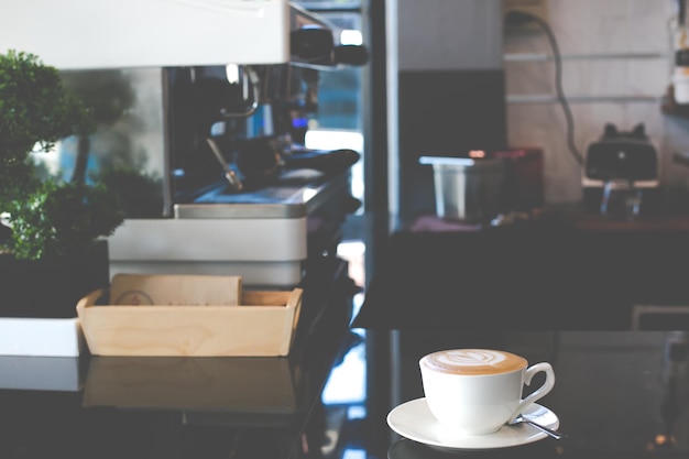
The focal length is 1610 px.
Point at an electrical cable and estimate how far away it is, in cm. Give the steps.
Pixel: (558, 74)
Endpoints: (524, 11), (582, 163)
Span in the image = √((582 − 524)² + (163 − 11)²) = 163 px
Actual span ≈ 37.9 cm
Depth = focal length × actual span ÷ span in the image = 1610 × 37.9 ÷ 163 = 374.3 cm
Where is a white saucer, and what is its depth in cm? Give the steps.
Pixel: (438, 436)
Endpoints: (387, 423), (557, 427)
Span in the image = √((557 − 387)² + (427 − 423)²) = 170 px
Actual span ≈ 15.4 cm
Depth = focal length × actual span ÷ span in the image = 1610 × 15.4 ÷ 170 = 145.8 cm
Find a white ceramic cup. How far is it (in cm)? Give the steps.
Pixel: (479, 388)
Endpoints: (424, 390), (554, 384)
Span in the image = √((554 − 424)² + (390 − 384)²) = 130 px
Actual span ≈ 11.5 cm
Depth = focal length × actual span ÷ span in the image = 1610 × 11.5 ÷ 130 = 142.4 cm
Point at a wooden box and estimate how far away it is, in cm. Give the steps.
Pixel: (192, 325)
Endpoints: (81, 327), (297, 320)
Span in the image = √((297 − 81)² + (327 − 320)²) = 216 px
Actual span ≈ 24.8 cm
Depth = focal length × actual span ÷ span in the image = 1610 × 24.8 ÷ 216 = 184.9 cm
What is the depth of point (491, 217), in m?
3.214
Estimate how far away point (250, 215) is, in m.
2.177
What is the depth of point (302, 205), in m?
2.182
